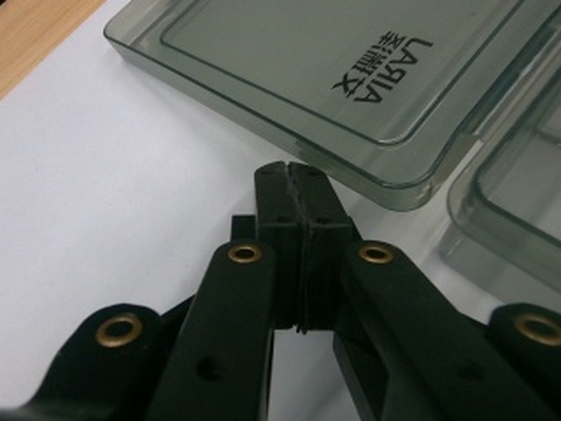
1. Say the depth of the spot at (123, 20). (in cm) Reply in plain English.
In camera coordinates, the spot at (123, 20) has a depth of 15.3 centimetres.
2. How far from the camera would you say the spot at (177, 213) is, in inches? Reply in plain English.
The spot at (177, 213) sits 4.8 inches from the camera.
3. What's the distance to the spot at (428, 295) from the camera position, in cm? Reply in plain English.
Seen from the camera, the spot at (428, 295) lies at a depth of 6.6 centimetres.
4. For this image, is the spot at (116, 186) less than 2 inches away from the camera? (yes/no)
no
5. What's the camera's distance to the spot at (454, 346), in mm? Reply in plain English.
The camera sees the spot at (454, 346) at a depth of 56 millimetres.
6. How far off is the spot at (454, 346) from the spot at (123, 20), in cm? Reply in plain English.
The 3D distance between the spot at (123, 20) and the spot at (454, 346) comes to 16.5 centimetres.
